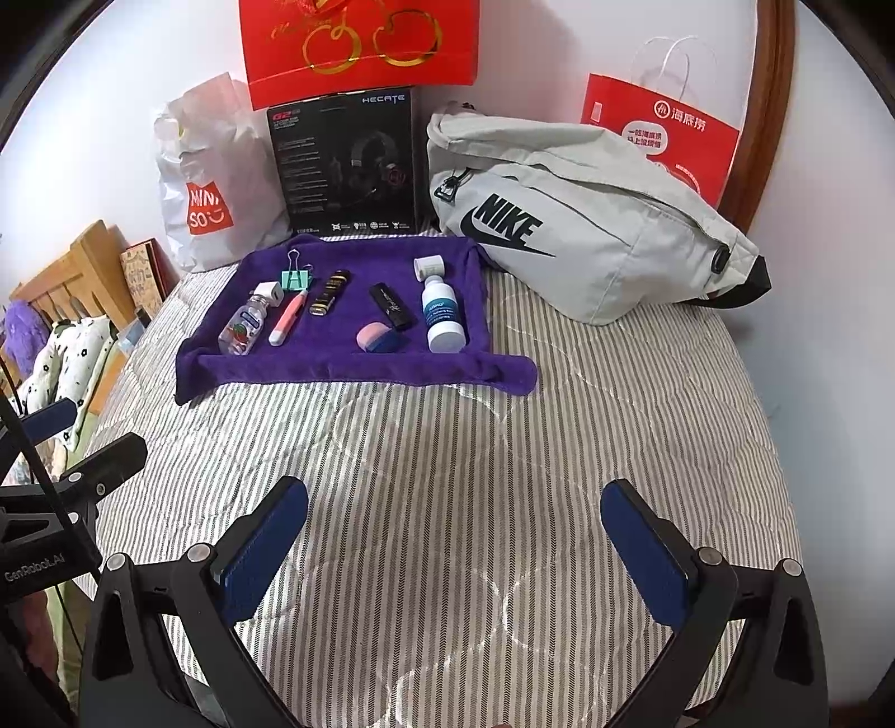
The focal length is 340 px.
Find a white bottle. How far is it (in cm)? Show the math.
Pixel: (439, 299)
Edges: (425, 317), (459, 311)
Apparent size = sqrt((459 - 425)^2 + (317 - 311)^2) = 35 px
True size: about 3.4 cm
Depth = focal length * true size / apparent size = 340 * 3.4 / 35 = 33.0 cm
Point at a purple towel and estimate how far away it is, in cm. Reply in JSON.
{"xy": [290, 362], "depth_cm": 30.0}
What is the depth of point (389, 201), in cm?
45.1
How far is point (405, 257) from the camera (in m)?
0.430
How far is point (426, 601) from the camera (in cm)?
21.1
